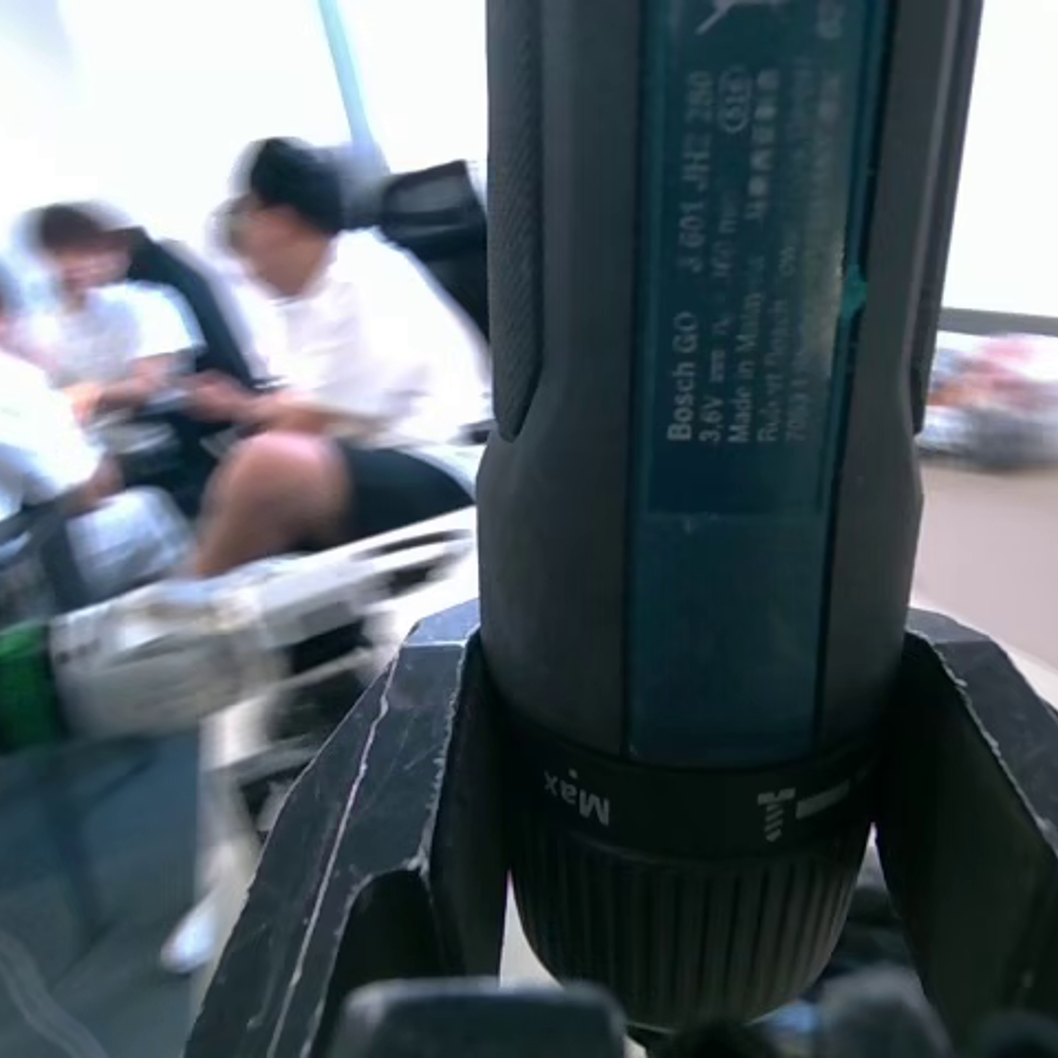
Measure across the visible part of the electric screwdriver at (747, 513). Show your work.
True span: about 3.4 cm
Opposite edges: (478, 507), (917, 517)
Span in the image = sqrt((917 - 478)^2 + (517 - 507)^2) = 439 px
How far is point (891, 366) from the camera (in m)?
0.06
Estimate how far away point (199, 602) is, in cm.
38.2
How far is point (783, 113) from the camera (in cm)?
5.6
